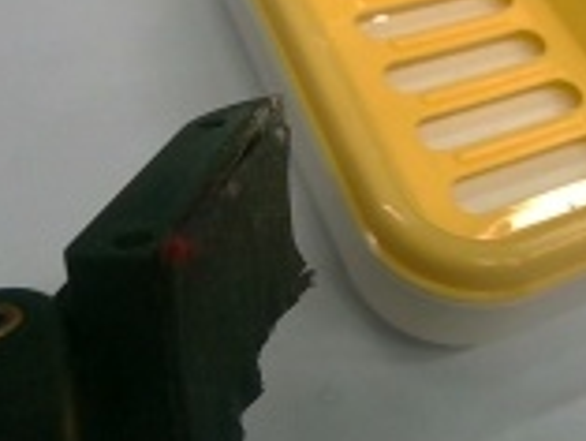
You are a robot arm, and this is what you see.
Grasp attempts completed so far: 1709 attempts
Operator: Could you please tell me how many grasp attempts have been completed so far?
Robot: 1709 attempts
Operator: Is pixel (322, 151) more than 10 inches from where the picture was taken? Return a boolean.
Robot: False
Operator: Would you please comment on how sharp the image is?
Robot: The image is rather soft and blurry.
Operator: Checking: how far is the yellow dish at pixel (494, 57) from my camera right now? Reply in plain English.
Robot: The range from the camera to the yellow dish at pixel (494, 57) is 7.4 inches.
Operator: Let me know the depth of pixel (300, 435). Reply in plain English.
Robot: The estimated depth of pixel (300, 435) from the camera is 6.0 inches.
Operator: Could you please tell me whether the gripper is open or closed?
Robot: I can't tell, because only one finger of the gripper is clearly in view.
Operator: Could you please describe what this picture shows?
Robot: A dark gripper finger with a ragged edge and a small red spot is beside a yellow slotted dish with a white base on a pale grey surface.
